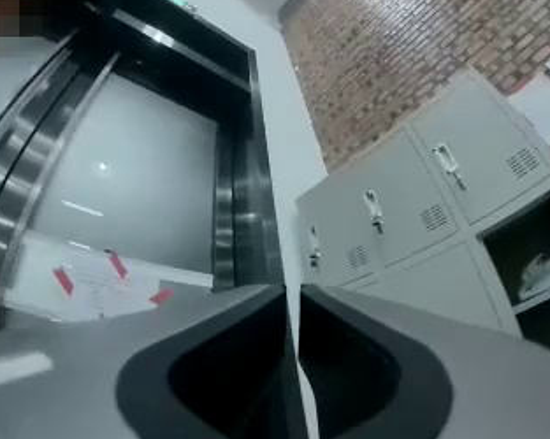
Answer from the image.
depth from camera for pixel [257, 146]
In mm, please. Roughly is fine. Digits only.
1237
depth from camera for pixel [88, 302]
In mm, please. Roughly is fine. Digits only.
729
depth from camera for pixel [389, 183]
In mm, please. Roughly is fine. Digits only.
838
